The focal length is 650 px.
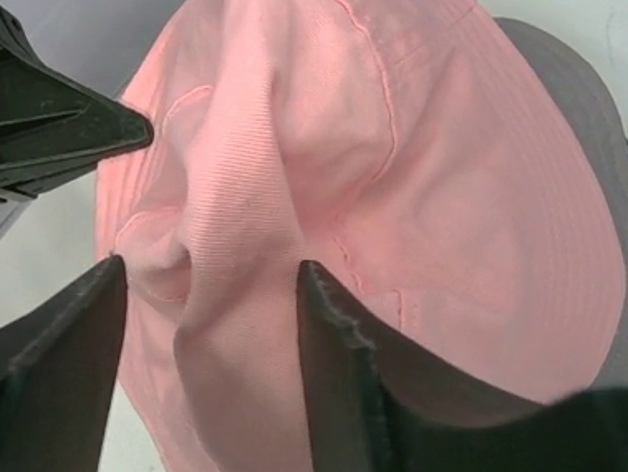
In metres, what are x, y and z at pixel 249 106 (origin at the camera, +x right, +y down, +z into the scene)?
(-0.016, -0.033, 0.162)

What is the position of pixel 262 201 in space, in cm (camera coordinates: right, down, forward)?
(-1.3, -0.9, 16.0)

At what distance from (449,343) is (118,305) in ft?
0.372

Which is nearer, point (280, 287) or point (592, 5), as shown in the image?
point (280, 287)

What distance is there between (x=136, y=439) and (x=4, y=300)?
0.217 meters

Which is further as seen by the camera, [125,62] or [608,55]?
[125,62]

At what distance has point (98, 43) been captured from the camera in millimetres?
619

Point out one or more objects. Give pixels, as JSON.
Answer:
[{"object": "grey hat", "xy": [585, 144]}]

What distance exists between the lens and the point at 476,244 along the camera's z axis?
21.7 cm

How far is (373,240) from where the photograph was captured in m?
0.207

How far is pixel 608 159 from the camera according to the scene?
0.279 m

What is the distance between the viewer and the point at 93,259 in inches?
22.80

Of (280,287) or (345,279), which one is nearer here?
(280,287)

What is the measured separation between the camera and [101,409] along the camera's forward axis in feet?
0.402

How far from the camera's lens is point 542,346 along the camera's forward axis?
22.3cm

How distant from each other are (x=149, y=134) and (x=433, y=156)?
0.145m

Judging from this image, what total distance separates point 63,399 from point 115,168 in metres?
0.224

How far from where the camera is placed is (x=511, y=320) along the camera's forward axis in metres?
0.218
